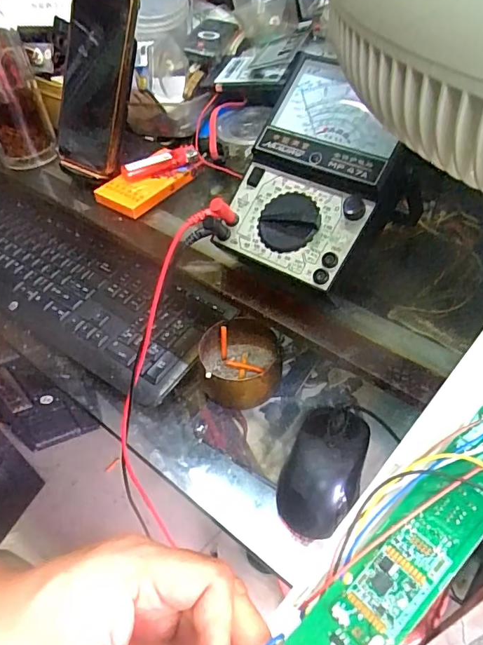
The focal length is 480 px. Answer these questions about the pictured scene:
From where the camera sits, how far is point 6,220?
656 millimetres

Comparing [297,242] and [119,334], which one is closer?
[297,242]

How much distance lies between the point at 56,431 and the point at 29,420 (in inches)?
3.09

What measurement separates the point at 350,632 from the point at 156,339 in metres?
0.34

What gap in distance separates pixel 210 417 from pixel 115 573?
243 millimetres

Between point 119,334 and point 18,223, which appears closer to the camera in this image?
point 119,334

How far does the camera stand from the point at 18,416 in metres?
1.10

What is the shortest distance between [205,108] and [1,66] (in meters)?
0.22

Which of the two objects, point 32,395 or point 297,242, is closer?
point 297,242

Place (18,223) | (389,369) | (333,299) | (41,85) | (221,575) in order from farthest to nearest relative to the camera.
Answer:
(18,223)
(41,85)
(333,299)
(389,369)
(221,575)

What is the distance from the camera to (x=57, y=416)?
3.745 feet

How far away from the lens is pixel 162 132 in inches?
21.23

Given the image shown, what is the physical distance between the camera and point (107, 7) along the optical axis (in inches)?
18.59

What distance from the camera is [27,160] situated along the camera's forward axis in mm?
542

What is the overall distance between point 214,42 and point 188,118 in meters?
0.11

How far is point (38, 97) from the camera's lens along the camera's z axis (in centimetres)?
54.5

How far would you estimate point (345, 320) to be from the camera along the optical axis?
360 mm

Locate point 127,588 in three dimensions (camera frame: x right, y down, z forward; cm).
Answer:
(-4.9, 11.5, 20.7)

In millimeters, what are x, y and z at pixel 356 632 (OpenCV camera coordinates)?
(49, 132, 204)

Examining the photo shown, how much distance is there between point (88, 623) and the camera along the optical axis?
0.20 m

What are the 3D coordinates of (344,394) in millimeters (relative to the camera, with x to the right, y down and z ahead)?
(98, 69, 457)

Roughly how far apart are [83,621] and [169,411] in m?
0.26

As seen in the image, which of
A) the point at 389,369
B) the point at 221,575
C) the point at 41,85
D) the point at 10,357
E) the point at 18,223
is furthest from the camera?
the point at 10,357
